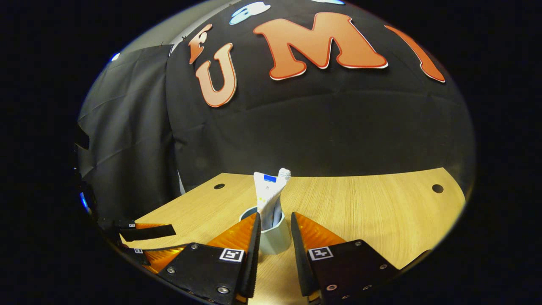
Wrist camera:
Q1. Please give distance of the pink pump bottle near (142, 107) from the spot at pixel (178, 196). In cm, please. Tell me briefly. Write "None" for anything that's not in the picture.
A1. None

Q2. Quick one: depth of the spot at pixel (311, 155) (cm)? Tell me briefly.
A2. The depth at the spot at pixel (311, 155) is 40.8 cm.

Q3. does the cup sit further than 30 cm away from the lens
(Y/N)
Write "None" for anything that's not in the picture.
A3. N.

